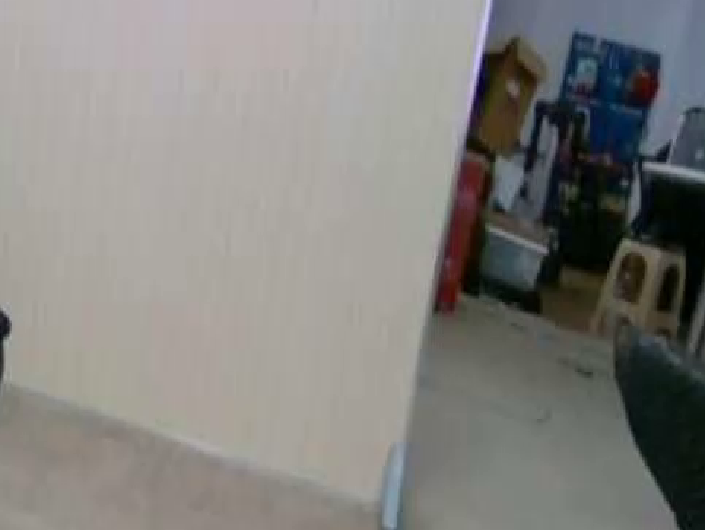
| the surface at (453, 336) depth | 321 centimeters. |
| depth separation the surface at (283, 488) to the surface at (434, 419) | 69 centimeters. |
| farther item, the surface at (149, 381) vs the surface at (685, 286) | The surface at (685, 286). |
